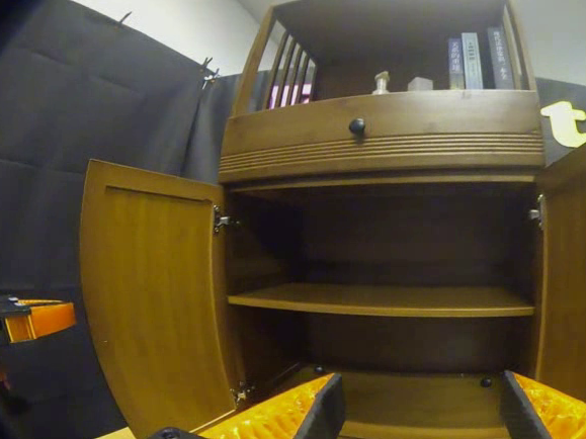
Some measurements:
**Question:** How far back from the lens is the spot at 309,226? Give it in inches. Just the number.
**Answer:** 34.7

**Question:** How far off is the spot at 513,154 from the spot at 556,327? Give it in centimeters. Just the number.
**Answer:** 28.5

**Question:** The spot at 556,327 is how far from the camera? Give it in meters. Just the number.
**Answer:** 0.281

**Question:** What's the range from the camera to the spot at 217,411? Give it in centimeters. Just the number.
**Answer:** 51.5

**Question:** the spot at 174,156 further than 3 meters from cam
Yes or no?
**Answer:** No.

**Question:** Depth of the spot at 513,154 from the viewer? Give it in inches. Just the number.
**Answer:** 14.7

